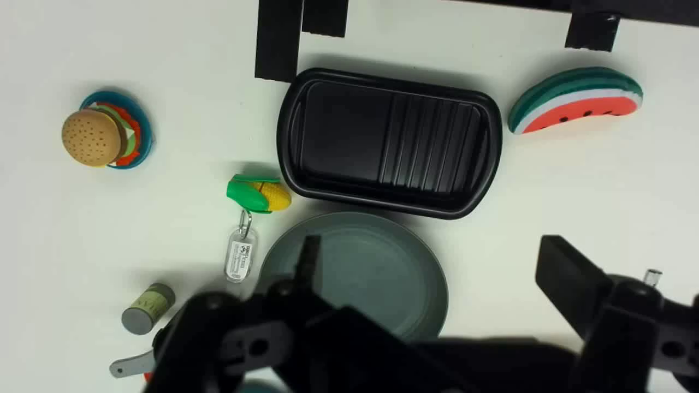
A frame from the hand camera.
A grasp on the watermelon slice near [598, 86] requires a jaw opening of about 2.0 inches.
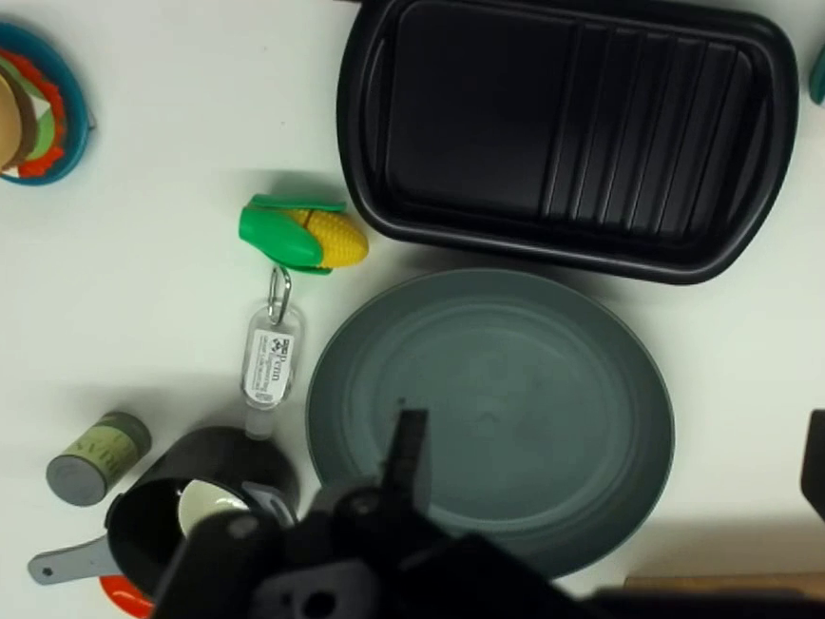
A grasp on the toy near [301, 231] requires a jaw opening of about 1.7 inches.
